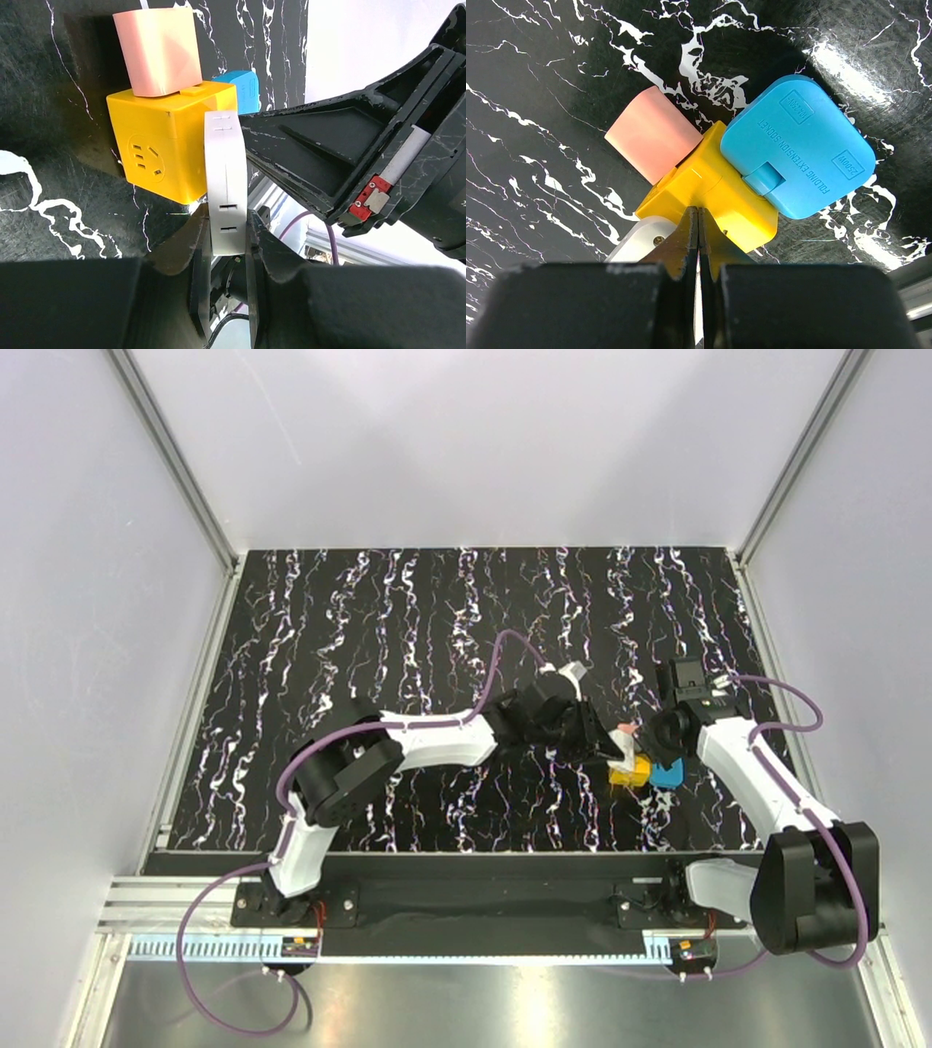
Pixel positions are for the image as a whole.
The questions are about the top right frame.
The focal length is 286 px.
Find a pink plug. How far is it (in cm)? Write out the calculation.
Position in the image: (652, 135)
Edges: (626, 108), (678, 161)
Size in pixels = √((678 - 626)² + (161 - 108)²) = 74 px
True size ≈ 4.0 cm
Distance from the camera = focal length · true size / size in pixels = 286 · 4.0 / 74 = 15.5 cm
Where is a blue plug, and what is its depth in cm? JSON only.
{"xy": [801, 148], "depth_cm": 13.5}
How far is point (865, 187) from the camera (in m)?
0.183
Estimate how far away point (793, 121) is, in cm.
13.0
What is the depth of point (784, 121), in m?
0.131
